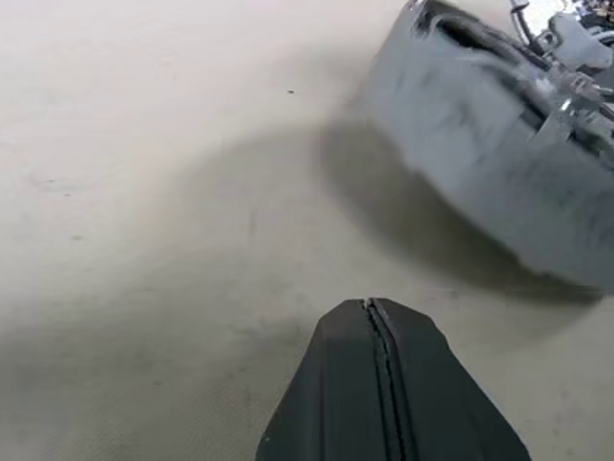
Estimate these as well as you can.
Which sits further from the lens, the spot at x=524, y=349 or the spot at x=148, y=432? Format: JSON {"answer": "spot at x=524, y=349"}
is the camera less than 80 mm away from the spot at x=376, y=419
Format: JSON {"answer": true}
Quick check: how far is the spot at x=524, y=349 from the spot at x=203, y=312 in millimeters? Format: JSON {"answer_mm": 77}
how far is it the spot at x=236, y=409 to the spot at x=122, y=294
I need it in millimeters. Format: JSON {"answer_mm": 41}
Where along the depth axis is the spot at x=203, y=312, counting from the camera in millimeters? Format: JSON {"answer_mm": 134}
